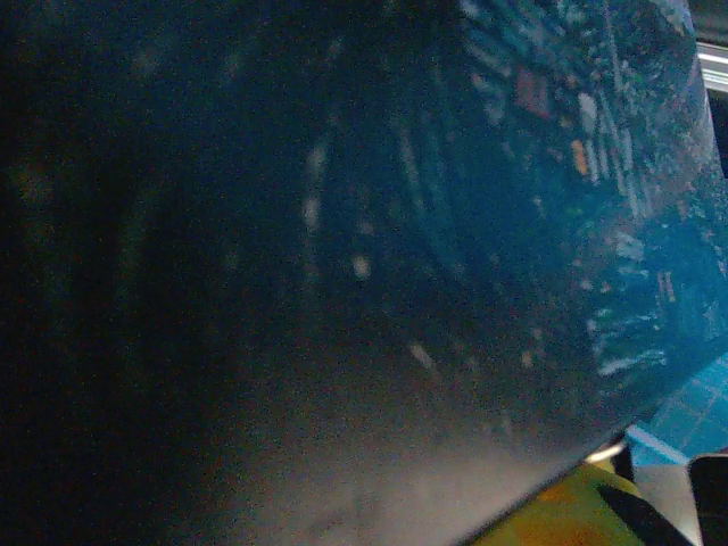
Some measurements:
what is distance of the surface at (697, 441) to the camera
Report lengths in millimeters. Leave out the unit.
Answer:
570
